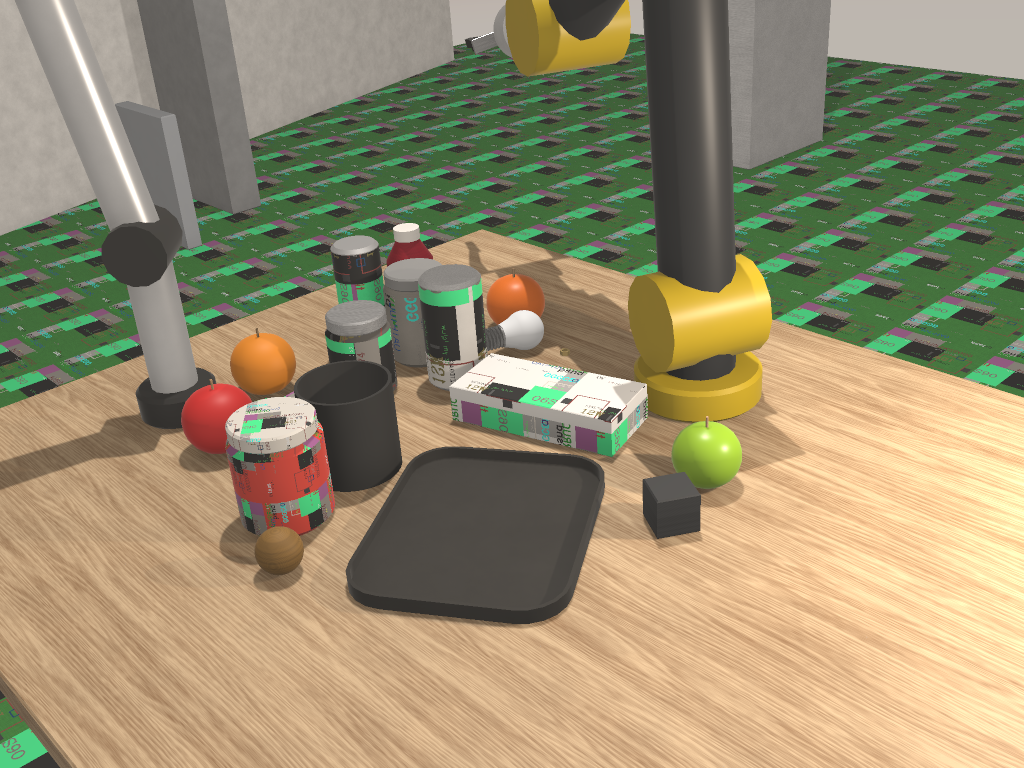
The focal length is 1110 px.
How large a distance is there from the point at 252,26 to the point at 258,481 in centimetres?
437.3

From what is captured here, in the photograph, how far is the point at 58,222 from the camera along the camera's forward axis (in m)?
4.093

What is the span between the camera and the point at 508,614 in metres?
0.842

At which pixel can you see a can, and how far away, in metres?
(452,322), 1.146 metres

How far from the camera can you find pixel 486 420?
3.638 ft

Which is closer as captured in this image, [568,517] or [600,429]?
[568,517]

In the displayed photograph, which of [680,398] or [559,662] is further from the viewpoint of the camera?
[680,398]

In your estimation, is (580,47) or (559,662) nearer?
(559,662)

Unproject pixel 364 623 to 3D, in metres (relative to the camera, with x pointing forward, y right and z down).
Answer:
(0.857, -0.114, 0.184)

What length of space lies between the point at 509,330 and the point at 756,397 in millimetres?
288

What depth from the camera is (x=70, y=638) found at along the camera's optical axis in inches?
34.02

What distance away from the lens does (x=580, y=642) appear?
0.822 meters

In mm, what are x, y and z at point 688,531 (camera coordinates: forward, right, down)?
(931, 148, 123)

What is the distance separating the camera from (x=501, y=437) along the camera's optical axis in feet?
3.592

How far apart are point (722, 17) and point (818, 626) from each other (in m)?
0.527

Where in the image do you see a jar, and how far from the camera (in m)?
(279, 465), 0.925 m

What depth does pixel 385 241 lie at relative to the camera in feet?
12.080

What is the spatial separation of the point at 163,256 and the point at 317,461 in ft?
0.922

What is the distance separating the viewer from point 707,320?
1056 millimetres
